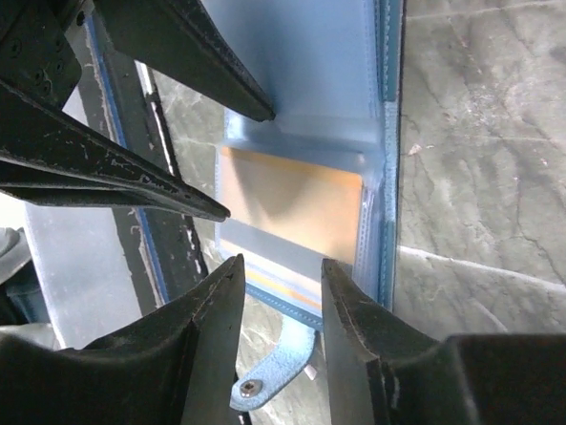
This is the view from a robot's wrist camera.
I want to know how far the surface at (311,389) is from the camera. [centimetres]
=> 20.9
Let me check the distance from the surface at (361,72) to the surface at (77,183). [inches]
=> 4.2
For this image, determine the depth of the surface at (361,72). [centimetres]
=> 14.7
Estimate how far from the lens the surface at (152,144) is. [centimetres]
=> 28.6
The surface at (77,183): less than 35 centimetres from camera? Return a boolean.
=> True
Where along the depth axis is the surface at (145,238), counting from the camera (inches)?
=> 12.4
